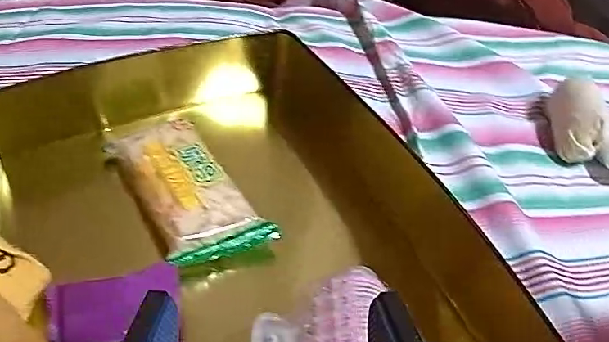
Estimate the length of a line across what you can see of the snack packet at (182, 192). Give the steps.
True size ≈ 5.2 cm
Edge pixels: (144, 215), (223, 169)
Apparent size = sqrt((223 - 144)^2 + (215 - 169)^2) = 91 px
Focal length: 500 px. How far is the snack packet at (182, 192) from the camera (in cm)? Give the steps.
Depth = focal length * true size / apparent size = 500 * 5.2 / 91 = 28.6 cm
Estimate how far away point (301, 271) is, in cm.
26.4
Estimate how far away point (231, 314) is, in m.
0.242
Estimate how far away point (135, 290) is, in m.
0.211
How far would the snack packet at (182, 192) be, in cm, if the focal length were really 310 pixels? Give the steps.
Depth = focal length * true size / apparent size = 310 * 5.2 / 91 = 17.7 cm
